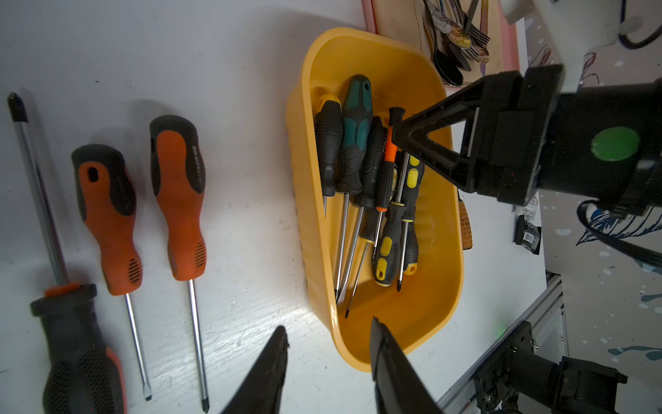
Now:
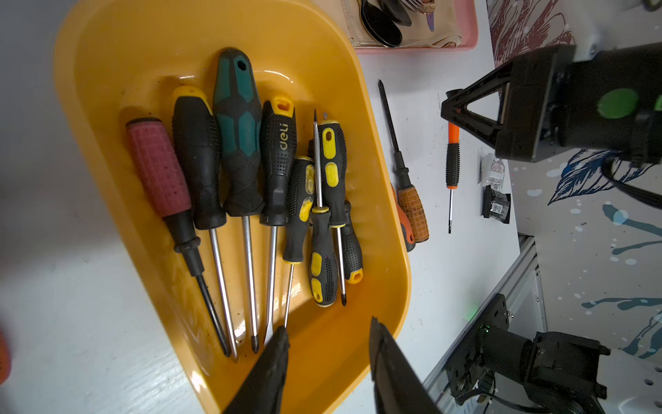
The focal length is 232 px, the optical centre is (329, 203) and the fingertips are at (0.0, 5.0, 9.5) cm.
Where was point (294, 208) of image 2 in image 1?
[379, 198]
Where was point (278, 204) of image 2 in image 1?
[370, 191]
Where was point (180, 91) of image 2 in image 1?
[328, 97]
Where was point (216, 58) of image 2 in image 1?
[349, 80]
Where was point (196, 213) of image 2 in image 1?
[320, 183]
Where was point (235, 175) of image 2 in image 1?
[349, 162]
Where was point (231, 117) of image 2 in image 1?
[355, 121]
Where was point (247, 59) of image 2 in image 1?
[370, 83]
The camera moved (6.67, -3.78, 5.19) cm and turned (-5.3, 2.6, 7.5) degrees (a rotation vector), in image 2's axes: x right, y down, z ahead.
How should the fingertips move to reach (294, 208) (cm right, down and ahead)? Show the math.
Same point in image 1: (379, 198)
Lens distortion: small
Without the rotation = (379, 198) rotated by (5.3, -2.6, -7.5) degrees = (366, 171)
Disparity in x = 366 - 294 = 72 px
Pixels from centre = 366 - 329 = 37 px
Depth = (focal length * move right - pixels from centre * move ahead) / disparity = (232 * 6.67 - 37 * 5.19) / 72 = (1547.44 - 192.03) / 72 = 1355.41 / 72 = 18.8 cm
Right of the camera = (x - centre x) * depth / focal length = (294 - 329) * 18.8 / 232 = -2.8 cm
Down from the camera = (y - centre y) * depth / focal length = (208 - 203) * 18.8 / 232 = 0.4 cm
From the fingertips = (right, down, depth) - fingertips = (-2.8, 0.4, 18.8) - (0.0, 5.0, 9.5) = (-2.8, -4.6, 9.3) cm
Between the fingers? no
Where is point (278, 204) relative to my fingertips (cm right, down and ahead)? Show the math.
Same point in image 1: (370, 191)
Lens distortion: small
Without the rotation = (370, 191) rotated by (5.3, -2.6, -7.5) degrees = (356, 165)
Disparity in x = 356 - 278 = 78 px
Pixels from centre = 356 - 329 = 27 px
Depth = (focal length * move right - pixels from centre * move ahead) / disparity = (232 * 6.67 - 27 * 5.19) / 78 = (1547.44 - 140.13) / 78 = 1407.31 / 78 = 18.0 cm
Right of the camera = (x - centre x) * depth / focal length = (278 - 329) * 18.0 / 232 = -4.0 cm
Down from the camera = (y - centre y) * depth / focal length = (204 - 203) * 18.0 / 232 = 0.1 cm
From the fingertips = (right, down, depth) - fingertips = (-4.0, 0.1, 18.0) - (0.0, 5.0, 9.5) = (-4.0, -4.9, 8.5) cm
Between the fingers? no
